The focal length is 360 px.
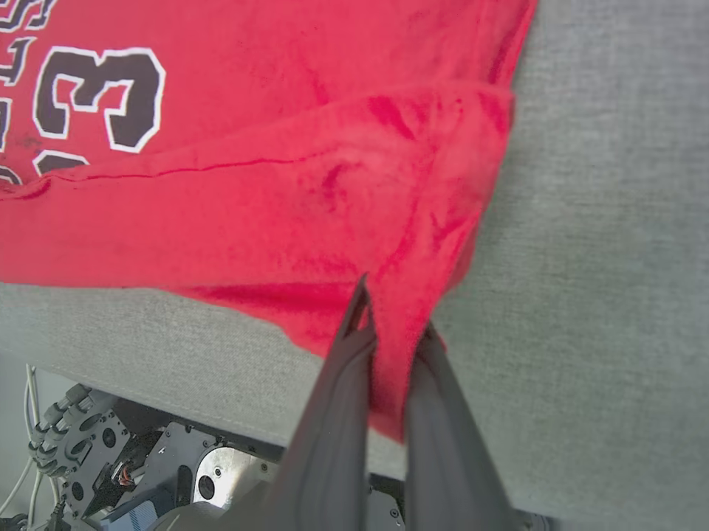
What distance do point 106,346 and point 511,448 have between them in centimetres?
20.0

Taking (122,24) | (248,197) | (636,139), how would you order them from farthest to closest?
(122,24) > (248,197) > (636,139)

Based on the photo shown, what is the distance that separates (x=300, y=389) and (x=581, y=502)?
109mm

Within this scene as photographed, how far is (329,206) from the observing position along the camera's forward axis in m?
0.122

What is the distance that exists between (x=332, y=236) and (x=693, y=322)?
0.376 ft

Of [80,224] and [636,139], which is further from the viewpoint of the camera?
[80,224]

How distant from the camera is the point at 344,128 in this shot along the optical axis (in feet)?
0.372

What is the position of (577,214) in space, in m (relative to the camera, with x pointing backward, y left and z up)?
(-0.106, -0.069, 0.016)

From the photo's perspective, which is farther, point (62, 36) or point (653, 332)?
point (62, 36)

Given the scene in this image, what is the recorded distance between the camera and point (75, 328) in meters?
0.203

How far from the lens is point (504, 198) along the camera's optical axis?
0.372ft

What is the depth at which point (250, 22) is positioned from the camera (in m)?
0.134

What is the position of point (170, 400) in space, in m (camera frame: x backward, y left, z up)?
(-0.184, 0.091, -0.067)

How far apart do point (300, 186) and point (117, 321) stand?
132 millimetres

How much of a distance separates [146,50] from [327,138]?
0.329ft

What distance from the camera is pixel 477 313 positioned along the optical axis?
0.120 m

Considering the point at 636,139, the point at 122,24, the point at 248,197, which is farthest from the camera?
the point at 122,24

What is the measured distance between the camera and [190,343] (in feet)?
0.566

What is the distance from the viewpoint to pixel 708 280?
0.314 feet

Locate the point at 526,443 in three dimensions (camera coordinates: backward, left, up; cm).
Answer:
(-11.9, -5.9, -6.1)

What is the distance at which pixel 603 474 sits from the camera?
111mm

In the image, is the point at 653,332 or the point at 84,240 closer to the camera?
the point at 653,332

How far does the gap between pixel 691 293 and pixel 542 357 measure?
47 millimetres
